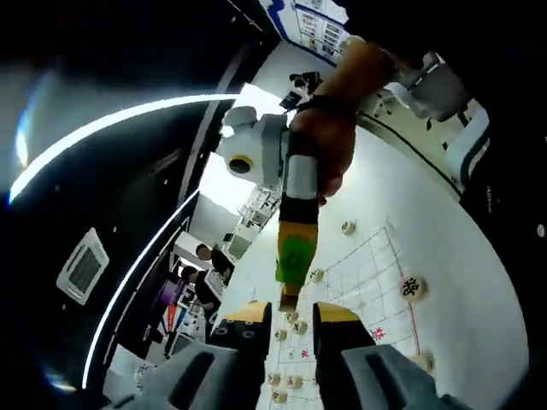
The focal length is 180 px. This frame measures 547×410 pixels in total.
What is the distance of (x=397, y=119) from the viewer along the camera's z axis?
5.241 feet

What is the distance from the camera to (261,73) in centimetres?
327.6

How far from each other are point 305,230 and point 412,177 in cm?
20.9

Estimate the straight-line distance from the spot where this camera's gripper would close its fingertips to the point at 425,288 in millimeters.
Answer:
138

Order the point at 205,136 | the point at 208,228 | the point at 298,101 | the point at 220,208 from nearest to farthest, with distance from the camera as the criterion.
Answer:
the point at 298,101 < the point at 205,136 < the point at 220,208 < the point at 208,228

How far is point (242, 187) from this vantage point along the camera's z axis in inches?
197.08

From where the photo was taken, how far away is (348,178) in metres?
0.404

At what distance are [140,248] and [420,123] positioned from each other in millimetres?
5508

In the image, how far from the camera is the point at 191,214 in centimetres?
559.1

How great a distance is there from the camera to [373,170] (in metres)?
0.314

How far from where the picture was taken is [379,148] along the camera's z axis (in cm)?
32.7

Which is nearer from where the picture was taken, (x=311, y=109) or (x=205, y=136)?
(x=311, y=109)

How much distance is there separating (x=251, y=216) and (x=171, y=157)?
249.5 centimetres

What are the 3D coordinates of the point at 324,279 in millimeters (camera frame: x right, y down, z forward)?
(63, 100, 290)

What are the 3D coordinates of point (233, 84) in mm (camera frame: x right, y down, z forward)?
(-1261, -3229, 3204)

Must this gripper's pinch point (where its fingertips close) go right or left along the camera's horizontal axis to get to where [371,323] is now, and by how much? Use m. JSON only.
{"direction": "right", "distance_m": 0.097}

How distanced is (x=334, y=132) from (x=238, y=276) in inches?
39.07

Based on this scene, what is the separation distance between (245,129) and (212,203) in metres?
5.678

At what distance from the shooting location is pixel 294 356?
22.9cm

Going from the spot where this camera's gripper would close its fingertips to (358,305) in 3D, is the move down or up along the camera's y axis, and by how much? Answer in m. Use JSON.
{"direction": "down", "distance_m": 0.056}

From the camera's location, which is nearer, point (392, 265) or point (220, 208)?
point (392, 265)

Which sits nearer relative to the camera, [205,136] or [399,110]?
[399,110]

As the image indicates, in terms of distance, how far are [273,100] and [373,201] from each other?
4.492 metres

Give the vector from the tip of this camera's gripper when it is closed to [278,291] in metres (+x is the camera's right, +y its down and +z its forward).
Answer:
(-0.020, 0.126, 0.300)

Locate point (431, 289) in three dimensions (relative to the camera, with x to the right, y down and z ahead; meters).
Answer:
(0.137, 0.066, 0.121)

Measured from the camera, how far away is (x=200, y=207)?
5.434 meters

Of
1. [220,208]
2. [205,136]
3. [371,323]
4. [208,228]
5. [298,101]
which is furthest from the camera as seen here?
[208,228]
